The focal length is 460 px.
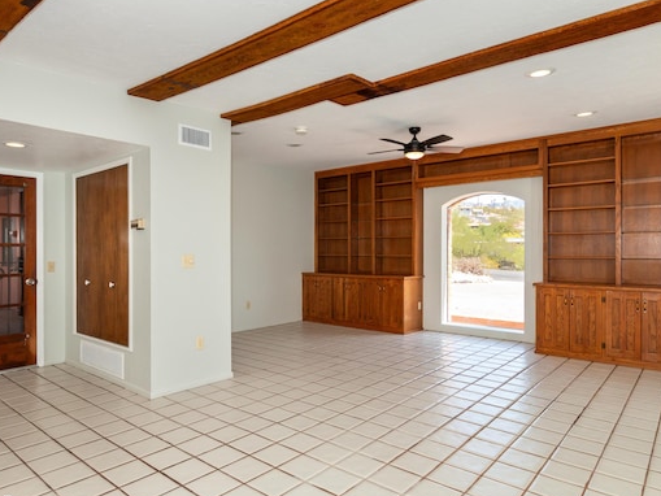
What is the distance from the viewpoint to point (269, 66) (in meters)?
3.46

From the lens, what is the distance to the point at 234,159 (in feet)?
23.5

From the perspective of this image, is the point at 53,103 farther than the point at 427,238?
No

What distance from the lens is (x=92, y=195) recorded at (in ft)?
16.1

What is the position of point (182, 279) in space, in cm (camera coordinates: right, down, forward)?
(-140, 30, 432)

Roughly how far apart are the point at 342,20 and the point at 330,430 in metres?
2.75

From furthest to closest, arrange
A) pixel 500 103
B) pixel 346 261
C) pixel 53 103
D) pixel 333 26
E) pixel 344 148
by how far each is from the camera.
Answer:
pixel 346 261
pixel 344 148
pixel 500 103
pixel 53 103
pixel 333 26

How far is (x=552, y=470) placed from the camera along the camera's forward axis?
2.84m

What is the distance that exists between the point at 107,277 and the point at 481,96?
4058 millimetres

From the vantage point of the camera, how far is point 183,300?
433 centimetres

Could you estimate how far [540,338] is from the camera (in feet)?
19.3

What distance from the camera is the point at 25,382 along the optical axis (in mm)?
4490

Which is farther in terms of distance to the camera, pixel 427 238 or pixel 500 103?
pixel 427 238

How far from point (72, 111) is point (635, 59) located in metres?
4.28

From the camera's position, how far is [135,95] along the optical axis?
154 inches

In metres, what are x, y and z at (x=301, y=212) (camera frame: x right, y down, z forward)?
(-0.53, -0.65, 8.43)

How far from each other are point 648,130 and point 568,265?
1.82 m

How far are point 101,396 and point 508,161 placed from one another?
18.9 feet

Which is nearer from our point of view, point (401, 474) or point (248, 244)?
point (401, 474)

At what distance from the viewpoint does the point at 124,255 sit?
4.42 metres

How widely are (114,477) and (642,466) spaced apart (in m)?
3.19

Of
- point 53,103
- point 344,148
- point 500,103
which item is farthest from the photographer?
point 344,148

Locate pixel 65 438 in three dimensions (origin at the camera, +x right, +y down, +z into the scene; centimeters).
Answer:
(-188, 135, 321)
